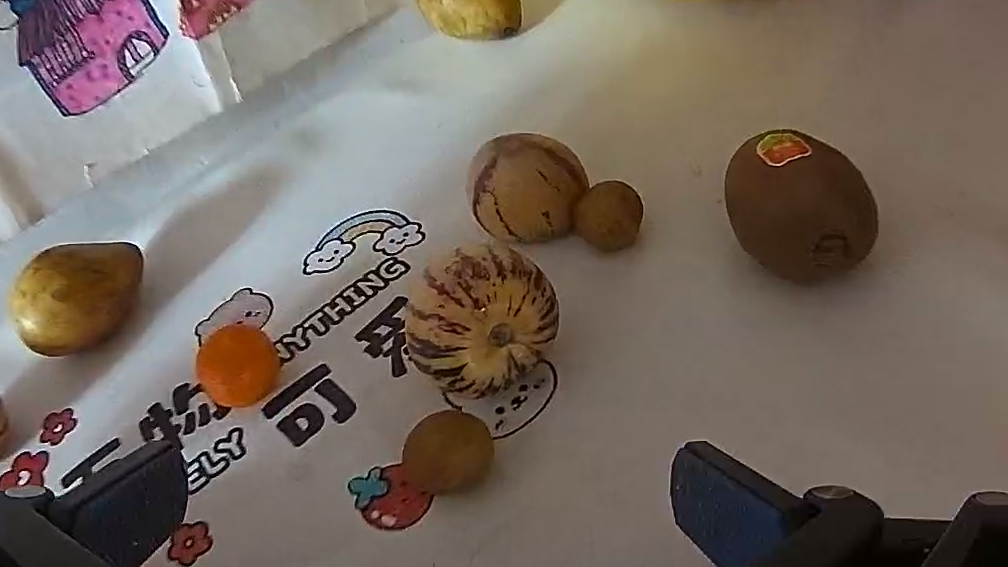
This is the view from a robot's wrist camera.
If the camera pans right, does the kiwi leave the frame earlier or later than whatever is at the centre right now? Later
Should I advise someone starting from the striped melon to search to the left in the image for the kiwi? No
